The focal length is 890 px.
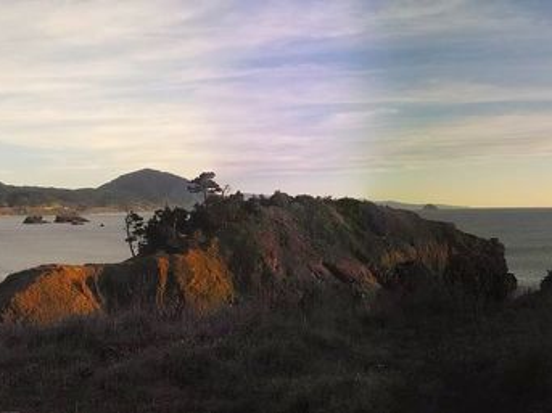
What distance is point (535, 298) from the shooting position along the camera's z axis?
20423 mm

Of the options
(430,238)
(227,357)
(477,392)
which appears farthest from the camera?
(430,238)

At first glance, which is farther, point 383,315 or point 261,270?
point 261,270

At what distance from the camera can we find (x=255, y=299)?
18.2 m

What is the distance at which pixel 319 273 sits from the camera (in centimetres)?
2155

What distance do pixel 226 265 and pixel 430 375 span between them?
1040 centimetres

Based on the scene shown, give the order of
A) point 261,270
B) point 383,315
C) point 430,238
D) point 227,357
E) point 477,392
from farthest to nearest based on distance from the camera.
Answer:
point 430,238, point 261,270, point 383,315, point 227,357, point 477,392

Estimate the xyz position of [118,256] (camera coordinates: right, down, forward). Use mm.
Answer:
(-11487, 3647, 65524)

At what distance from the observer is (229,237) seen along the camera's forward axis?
69.4 feet

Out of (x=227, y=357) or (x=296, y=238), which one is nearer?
(x=227, y=357)

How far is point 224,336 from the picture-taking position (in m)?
12.3

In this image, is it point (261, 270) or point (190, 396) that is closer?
point (190, 396)

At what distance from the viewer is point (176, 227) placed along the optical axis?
83.3 ft

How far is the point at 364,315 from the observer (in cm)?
1539

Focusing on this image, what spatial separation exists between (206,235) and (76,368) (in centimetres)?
1114

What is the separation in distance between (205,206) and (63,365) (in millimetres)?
13705

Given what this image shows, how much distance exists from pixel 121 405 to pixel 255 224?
12641mm

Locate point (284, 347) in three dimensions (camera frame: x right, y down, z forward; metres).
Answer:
(0.11, 1.81, 11.34)

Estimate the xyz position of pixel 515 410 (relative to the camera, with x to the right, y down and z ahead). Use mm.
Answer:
(2248, 1917, 8211)

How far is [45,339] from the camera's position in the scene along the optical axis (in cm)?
1253

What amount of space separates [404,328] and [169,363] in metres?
5.54

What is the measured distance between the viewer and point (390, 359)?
11950 millimetres

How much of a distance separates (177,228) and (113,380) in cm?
1509
